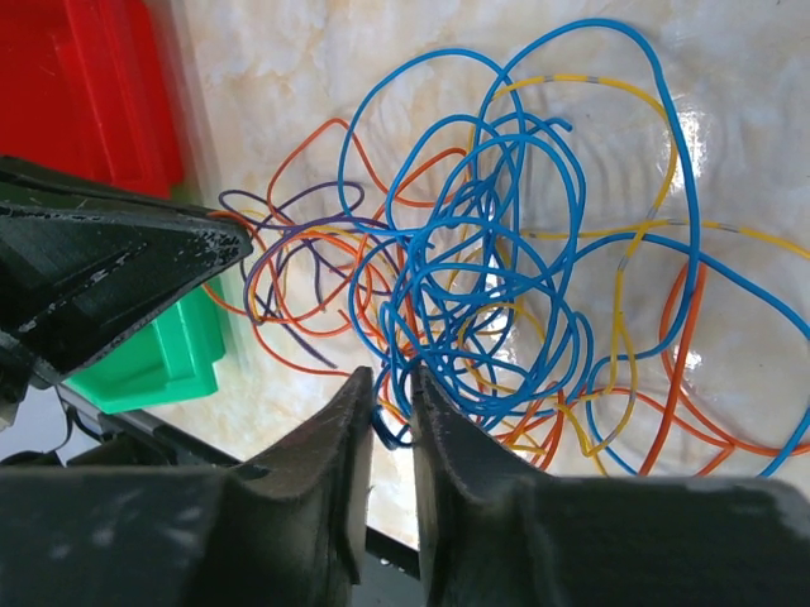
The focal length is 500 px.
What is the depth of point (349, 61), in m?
0.197
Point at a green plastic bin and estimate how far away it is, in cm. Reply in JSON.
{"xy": [161, 366], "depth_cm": 33.8}
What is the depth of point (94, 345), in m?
0.172
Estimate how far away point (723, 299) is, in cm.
13.8
